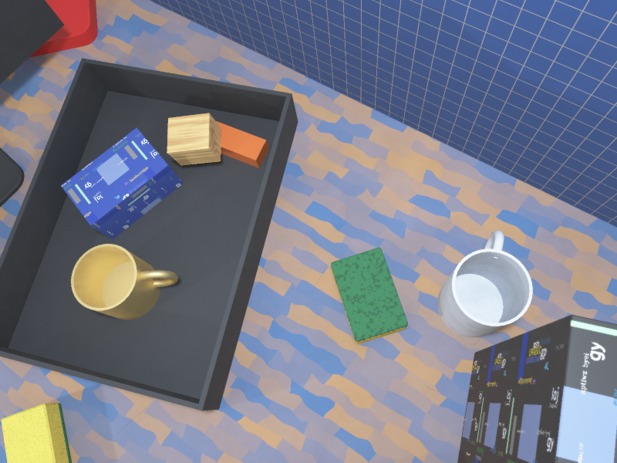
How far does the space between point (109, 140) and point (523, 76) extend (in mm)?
629

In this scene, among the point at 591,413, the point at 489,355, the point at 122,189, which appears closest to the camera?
the point at 591,413

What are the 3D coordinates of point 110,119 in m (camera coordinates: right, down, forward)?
(-0.291, -0.165, 0.793)

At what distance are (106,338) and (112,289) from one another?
63 millimetres

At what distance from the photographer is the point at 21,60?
2.427ft

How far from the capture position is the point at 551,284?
669 millimetres

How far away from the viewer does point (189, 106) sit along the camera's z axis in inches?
31.00

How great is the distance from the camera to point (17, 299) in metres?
0.704

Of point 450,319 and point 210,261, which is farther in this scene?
point 210,261

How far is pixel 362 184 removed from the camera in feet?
2.396

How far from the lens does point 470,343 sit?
657 mm

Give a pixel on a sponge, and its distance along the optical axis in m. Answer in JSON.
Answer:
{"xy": [369, 295], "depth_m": 0.645}

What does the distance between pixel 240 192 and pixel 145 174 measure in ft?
0.417

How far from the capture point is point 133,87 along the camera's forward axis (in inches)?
30.59

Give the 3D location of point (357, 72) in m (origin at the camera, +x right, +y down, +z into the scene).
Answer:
(0.098, -0.319, 1.081)

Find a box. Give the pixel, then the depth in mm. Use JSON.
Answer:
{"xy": [122, 184], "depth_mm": 688}

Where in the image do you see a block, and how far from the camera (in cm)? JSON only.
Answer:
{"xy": [193, 139], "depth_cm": 68.9}

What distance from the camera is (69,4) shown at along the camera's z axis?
0.863m

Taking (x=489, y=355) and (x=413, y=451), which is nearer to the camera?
(x=489, y=355)

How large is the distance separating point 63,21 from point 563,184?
92.1 centimetres
